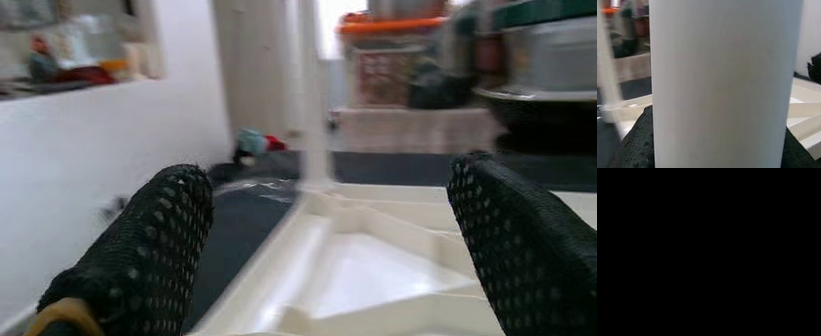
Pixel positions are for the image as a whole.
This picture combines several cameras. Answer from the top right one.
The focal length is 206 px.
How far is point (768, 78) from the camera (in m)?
0.06
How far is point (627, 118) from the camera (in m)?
0.45
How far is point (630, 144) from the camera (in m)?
0.07
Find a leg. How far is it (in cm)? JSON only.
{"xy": [723, 87], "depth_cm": 5.7}
